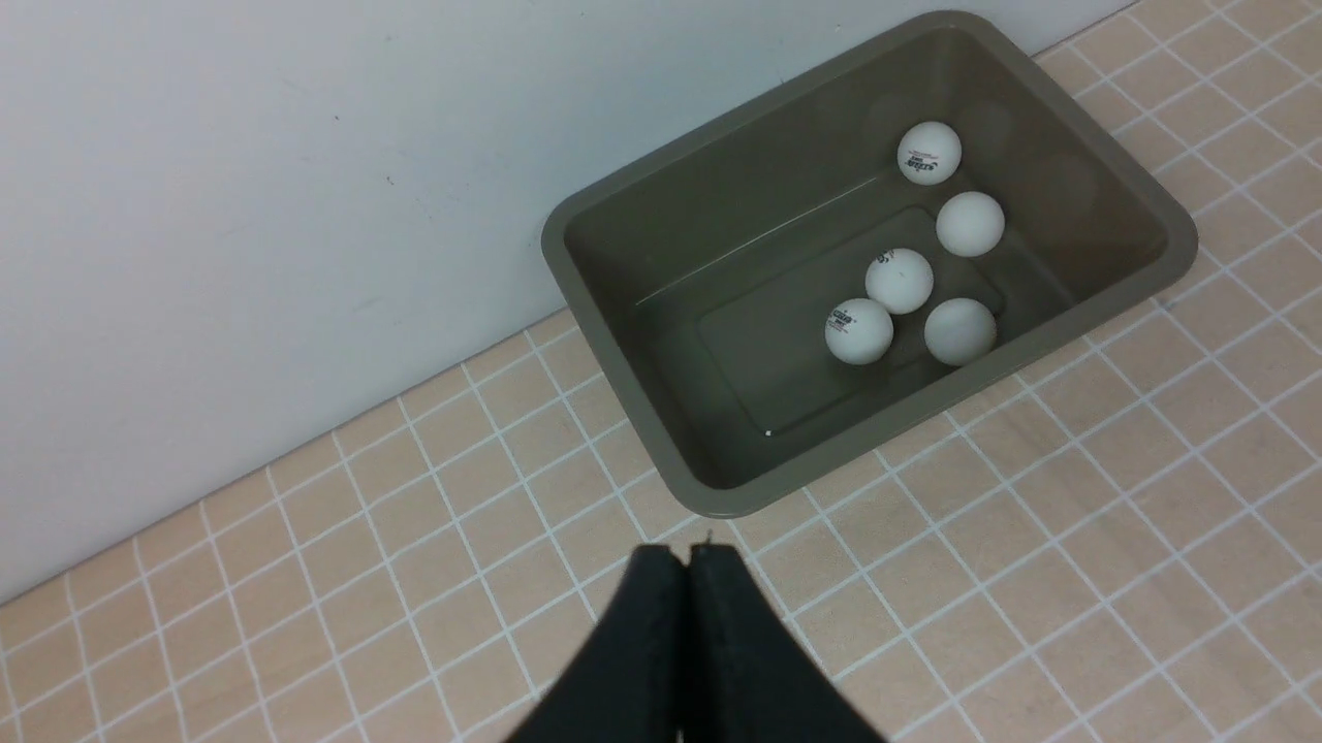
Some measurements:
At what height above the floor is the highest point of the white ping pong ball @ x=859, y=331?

0.038 metres.

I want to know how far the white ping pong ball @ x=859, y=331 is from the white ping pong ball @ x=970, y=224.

0.099 metres.

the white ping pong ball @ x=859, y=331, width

0.039 metres.

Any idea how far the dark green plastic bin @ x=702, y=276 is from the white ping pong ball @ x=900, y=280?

0.135 metres.

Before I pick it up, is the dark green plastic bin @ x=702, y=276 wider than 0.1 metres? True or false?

True.

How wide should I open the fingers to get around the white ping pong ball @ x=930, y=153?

0.039 metres.

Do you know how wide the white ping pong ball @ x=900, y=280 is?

0.039 metres.

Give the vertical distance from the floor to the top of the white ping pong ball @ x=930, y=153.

0.040 metres.

